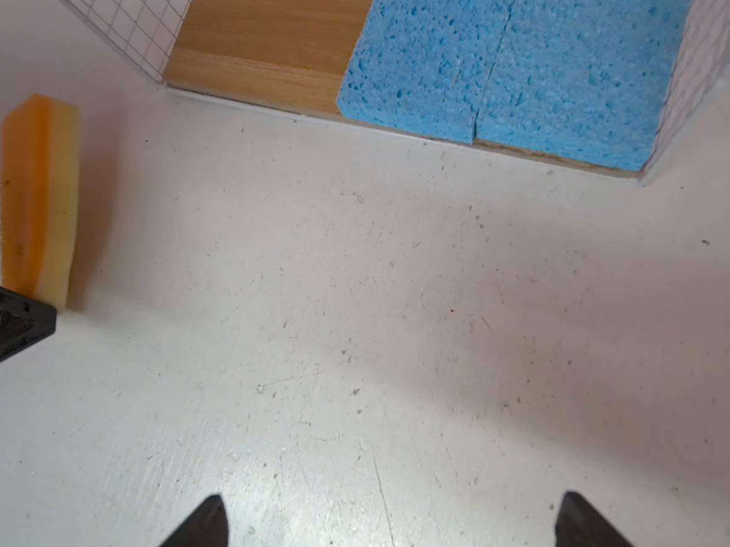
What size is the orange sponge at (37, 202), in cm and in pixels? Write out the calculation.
True size ≈ 11.2 cm
Edge pixels: (36, 298), (40, 95)
Apparent size = sqrt((40 - 36)^2 + (298 - 95)^2) = 203 px
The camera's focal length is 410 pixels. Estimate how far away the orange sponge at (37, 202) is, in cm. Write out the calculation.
Distance = focal length * true size / apparent size = 410 * 11.2 / 203 = 22.6 cm
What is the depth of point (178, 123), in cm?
27.7
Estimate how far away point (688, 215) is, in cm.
19.4
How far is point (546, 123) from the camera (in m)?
0.188
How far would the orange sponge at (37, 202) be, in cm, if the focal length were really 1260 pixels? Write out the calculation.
Distance = focal length * true size / apparent size = 1260 * 11.2 / 203 = 69.5 cm
